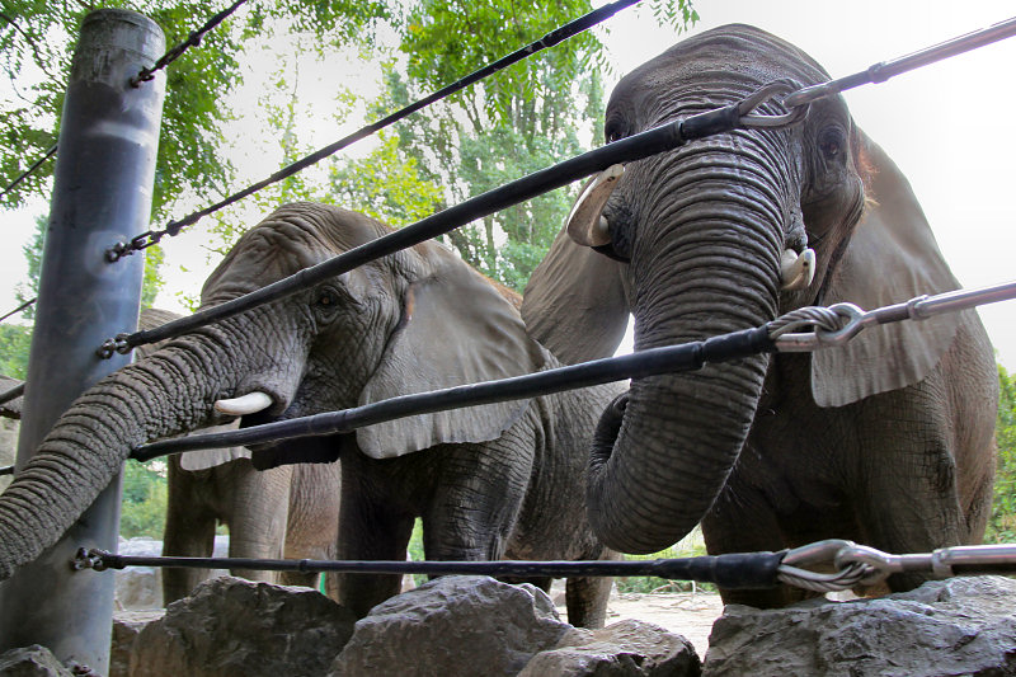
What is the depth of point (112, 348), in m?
2.035
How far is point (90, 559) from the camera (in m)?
1.878
